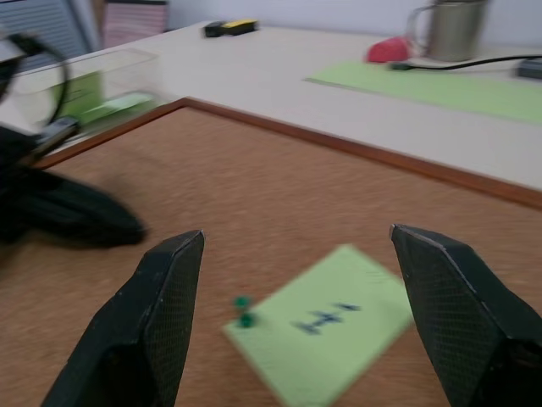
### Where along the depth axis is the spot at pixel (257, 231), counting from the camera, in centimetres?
About 19.1 centimetres.

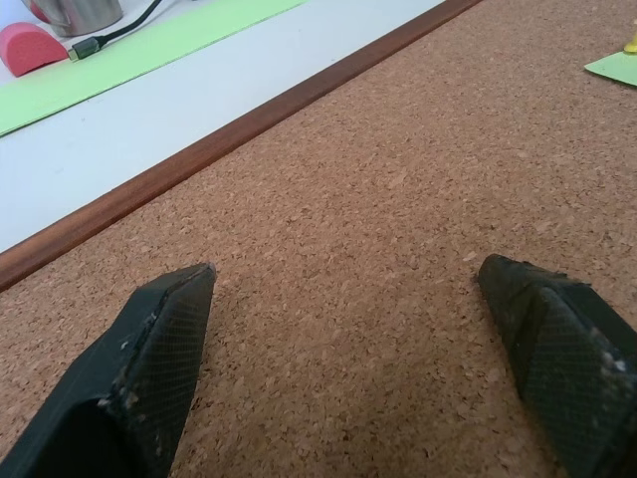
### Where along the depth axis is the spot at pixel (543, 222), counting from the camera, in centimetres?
About 11.8 centimetres.

